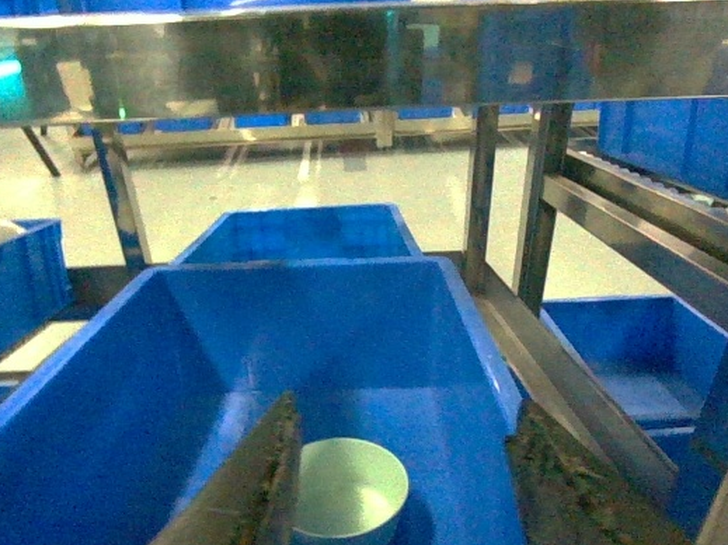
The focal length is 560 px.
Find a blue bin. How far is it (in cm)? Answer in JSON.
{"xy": [356, 231], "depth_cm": 112.4}
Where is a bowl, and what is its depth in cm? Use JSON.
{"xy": [352, 481], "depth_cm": 52.8}
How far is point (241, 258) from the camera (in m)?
1.086
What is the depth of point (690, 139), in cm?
80.2
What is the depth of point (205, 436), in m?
0.625
